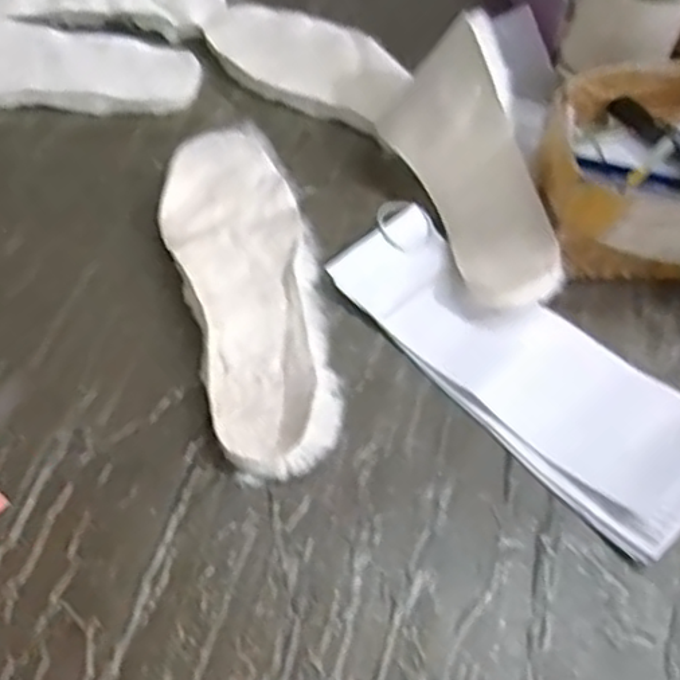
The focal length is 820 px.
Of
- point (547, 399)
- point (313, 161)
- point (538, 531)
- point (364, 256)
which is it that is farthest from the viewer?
point (313, 161)

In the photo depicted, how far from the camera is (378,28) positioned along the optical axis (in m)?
0.754

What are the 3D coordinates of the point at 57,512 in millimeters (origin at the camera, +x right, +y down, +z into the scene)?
(-155, 95, 445)

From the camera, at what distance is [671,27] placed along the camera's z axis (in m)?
0.616

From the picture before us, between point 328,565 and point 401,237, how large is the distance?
241mm

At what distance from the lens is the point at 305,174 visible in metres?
0.624

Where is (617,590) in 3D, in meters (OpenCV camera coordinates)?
(0.150, 0.136, 0.446)

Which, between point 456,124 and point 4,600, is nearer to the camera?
point 4,600

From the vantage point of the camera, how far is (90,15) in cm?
68.4

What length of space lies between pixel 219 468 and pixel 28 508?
0.347 ft

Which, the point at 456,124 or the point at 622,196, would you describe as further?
the point at 456,124

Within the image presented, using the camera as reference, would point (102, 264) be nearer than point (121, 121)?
Yes

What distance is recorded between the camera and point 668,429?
19.49 inches

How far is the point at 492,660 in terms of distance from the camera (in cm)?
42.0

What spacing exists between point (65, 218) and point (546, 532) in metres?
0.376

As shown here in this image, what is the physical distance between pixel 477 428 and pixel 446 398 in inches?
1.04

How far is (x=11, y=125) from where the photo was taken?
24.38 inches

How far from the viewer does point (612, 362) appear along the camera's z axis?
0.525 meters

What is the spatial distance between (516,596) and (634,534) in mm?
77

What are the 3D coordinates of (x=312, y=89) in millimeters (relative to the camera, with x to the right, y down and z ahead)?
(-22, -201, 669)

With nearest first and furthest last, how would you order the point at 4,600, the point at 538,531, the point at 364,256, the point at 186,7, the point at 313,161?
the point at 4,600
the point at 538,531
the point at 364,256
the point at 313,161
the point at 186,7

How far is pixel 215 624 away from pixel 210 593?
16 millimetres

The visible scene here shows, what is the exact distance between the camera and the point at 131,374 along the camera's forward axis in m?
0.505
